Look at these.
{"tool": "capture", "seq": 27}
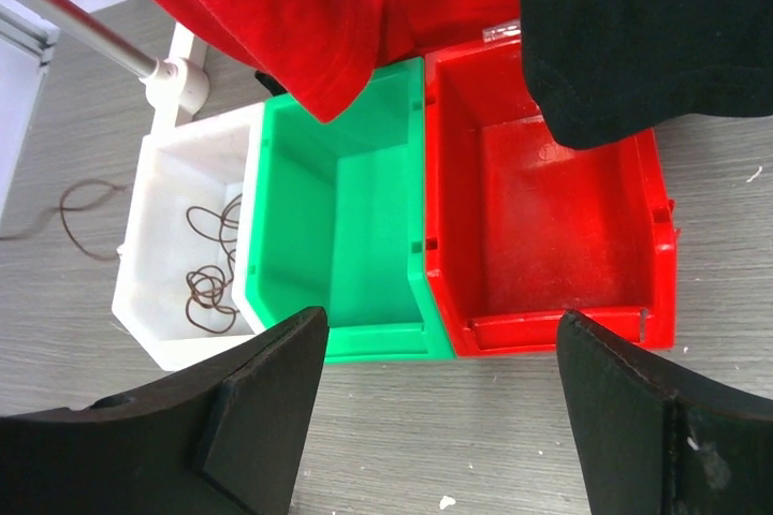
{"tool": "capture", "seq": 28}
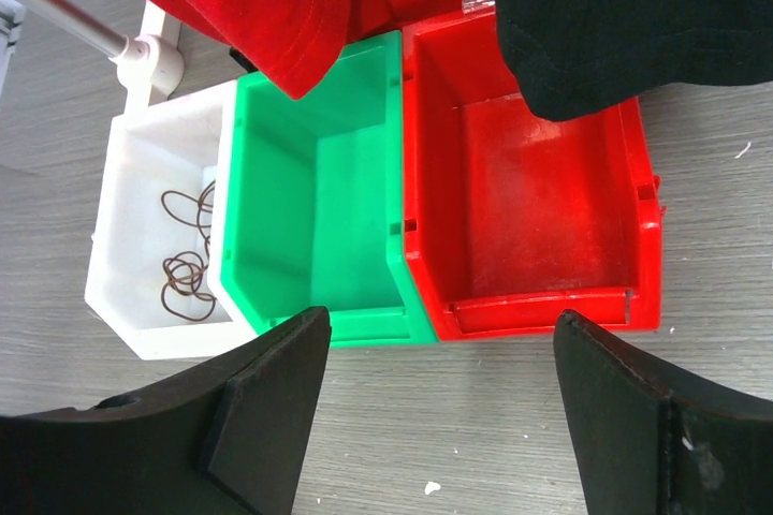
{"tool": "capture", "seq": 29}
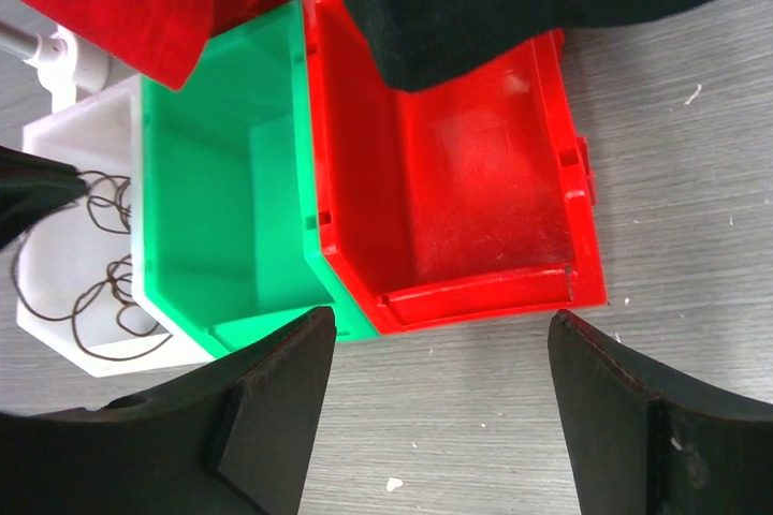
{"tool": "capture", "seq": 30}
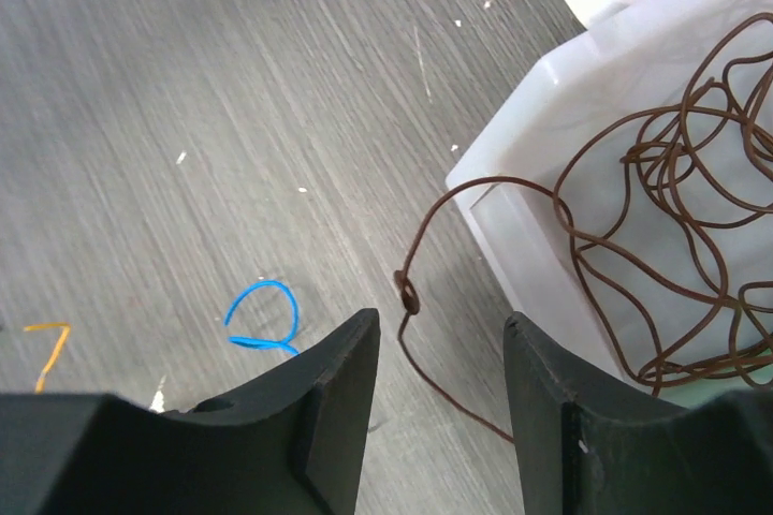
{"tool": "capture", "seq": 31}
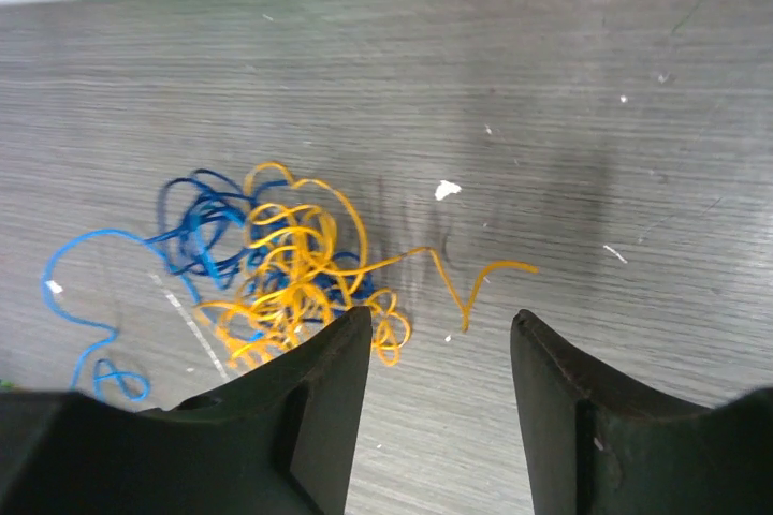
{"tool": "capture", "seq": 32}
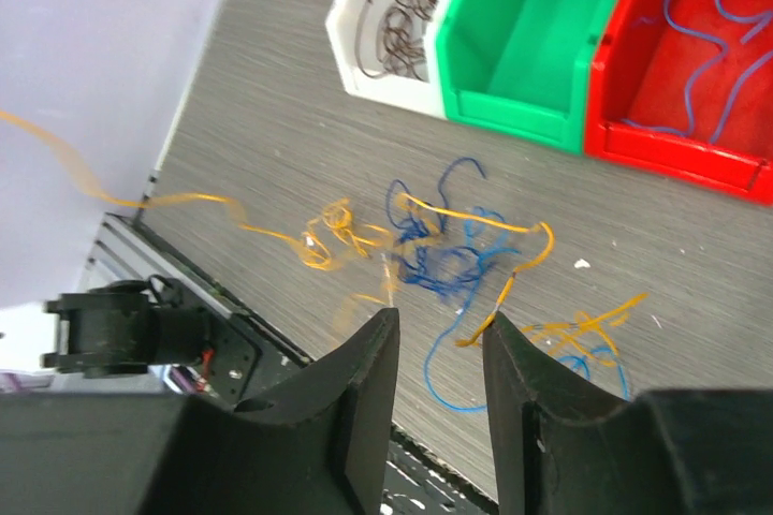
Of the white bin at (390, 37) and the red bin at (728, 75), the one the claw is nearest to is the red bin.
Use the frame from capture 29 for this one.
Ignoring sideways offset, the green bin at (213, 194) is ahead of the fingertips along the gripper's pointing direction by 15.0 cm.
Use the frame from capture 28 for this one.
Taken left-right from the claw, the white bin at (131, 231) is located 23.1 cm to the left.
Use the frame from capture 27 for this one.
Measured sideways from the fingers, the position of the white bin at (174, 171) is 21.9 cm to the left.
